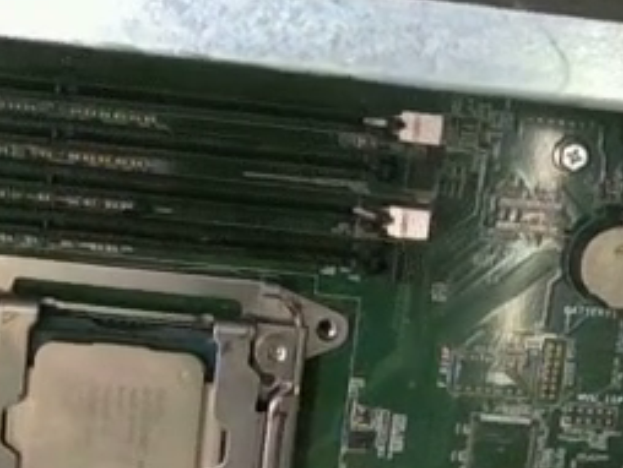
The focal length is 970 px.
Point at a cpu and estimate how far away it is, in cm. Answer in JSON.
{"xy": [109, 434], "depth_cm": 22.4}
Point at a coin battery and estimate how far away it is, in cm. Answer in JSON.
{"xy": [611, 258], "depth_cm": 22.7}
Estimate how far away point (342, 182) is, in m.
0.226
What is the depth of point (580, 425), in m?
0.238
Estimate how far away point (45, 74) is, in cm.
22.2
